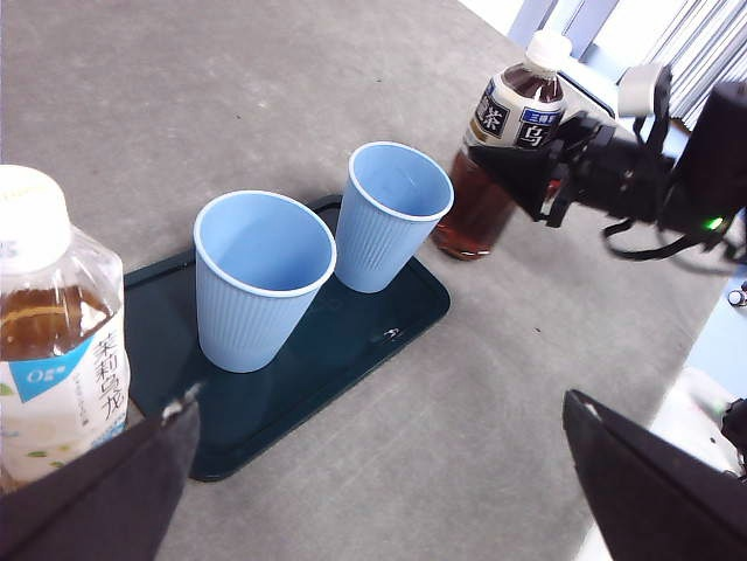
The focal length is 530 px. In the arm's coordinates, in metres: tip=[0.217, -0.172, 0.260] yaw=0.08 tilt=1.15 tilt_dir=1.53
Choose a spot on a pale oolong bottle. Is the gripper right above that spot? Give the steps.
Pale oolong bottle: pixel (53, 339)
Going straight down, the gripper lands: below the image
Error right in the image ≈ -0.098 m
Error up in the image ≈ 0.045 m
Image right, in the arm's axes = (cos(yaw), sin(yaw)) = (cos(0.08), sin(0.08)) = (0.997, 0.080)
Image up, in the arm's axes = (-sin(yaw), cos(yaw)) = (-0.080, 0.997)
Move = error right × image right + error up × image up = -0.098 × (0.997, 0.080) + 0.045 × (-0.080, 0.997) = (-0.101, 0.037) m
Target = tip + move = (0.217, -0.172) + (-0.101, 0.037) = (0.116, -0.135) m
Distance to move = √((-0.101)² + 0.037²) = 0.108 m
Lined up (within 0.02 m)? 0.108 ≥ 0.02, so no
